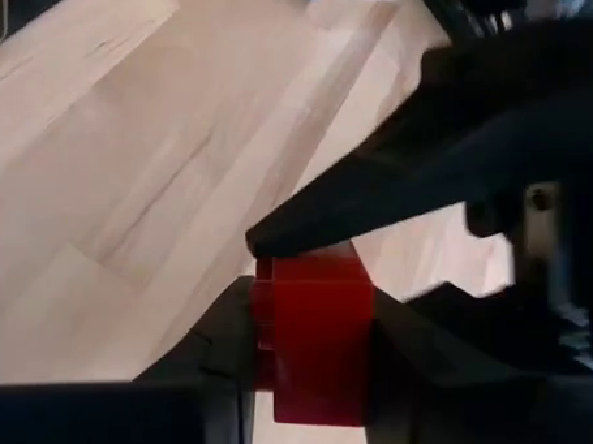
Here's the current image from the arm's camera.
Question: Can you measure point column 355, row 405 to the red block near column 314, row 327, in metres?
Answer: 0.018 meters

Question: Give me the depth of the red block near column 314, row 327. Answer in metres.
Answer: 0.081 meters

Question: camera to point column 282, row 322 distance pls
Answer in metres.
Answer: 0.080 meters

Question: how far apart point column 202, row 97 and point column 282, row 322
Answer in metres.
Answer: 0.229 meters

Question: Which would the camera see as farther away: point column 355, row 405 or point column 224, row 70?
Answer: point column 224, row 70

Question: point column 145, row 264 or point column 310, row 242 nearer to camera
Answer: point column 310, row 242

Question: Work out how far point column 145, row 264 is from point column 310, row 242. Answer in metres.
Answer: 0.161 meters

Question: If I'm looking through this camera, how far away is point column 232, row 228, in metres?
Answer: 0.269 meters

